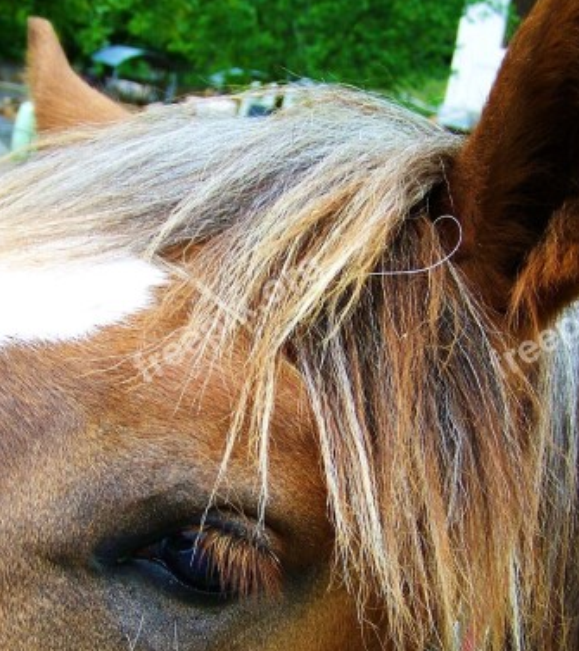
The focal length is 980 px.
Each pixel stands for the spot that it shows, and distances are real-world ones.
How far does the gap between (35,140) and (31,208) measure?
52 centimetres

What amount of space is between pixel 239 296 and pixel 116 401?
282 mm

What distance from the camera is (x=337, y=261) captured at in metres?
1.63

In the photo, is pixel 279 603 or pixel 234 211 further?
pixel 234 211

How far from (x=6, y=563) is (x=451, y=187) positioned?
3.04 ft

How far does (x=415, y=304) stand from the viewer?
165 cm

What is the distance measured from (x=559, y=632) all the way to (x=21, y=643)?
92cm

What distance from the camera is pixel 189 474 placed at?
4.75 ft

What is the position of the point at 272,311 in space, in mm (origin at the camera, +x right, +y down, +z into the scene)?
(-29, -22, 1618)

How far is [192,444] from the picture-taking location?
1465mm

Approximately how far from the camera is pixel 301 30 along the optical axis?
638 inches

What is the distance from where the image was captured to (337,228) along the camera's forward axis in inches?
66.1

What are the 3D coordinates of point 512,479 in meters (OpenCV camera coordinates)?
(0.36, 0.25, 1.59)

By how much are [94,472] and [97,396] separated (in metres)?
0.12

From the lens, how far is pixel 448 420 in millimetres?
1602

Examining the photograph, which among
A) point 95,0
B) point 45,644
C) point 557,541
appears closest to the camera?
point 45,644

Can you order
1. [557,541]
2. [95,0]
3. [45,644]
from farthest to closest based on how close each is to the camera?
[95,0] → [557,541] → [45,644]

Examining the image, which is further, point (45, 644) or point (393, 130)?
point (393, 130)

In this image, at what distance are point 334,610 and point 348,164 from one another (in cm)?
79

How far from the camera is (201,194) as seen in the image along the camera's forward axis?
176 cm

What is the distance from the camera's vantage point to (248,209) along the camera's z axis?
1771mm

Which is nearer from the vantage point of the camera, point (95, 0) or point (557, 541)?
point (557, 541)

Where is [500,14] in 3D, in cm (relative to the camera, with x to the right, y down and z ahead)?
(397, -586, 1890)
